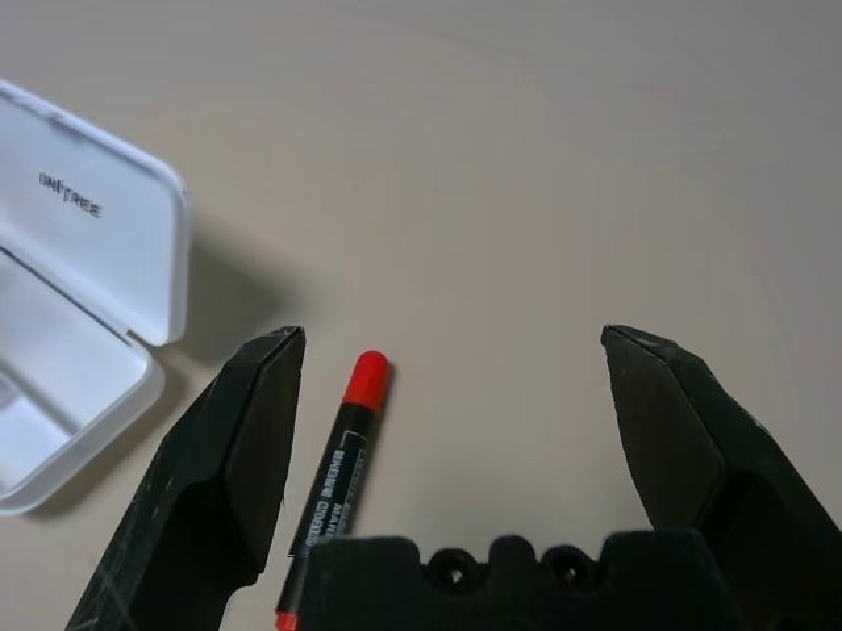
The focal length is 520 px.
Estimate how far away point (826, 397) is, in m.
0.243
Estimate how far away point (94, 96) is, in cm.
41.7
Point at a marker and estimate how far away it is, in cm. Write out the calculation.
Location: (334, 487)
Endpoints: (312, 486), (358, 502)
Apparent span = √((358 − 312)² + (502 − 486)²) = 49 px
True span ≈ 2.2 cm
Depth = focal length × true span ÷ apparent span = 520 × 2.2 ÷ 49 = 23.3 cm
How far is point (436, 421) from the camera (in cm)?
24.2
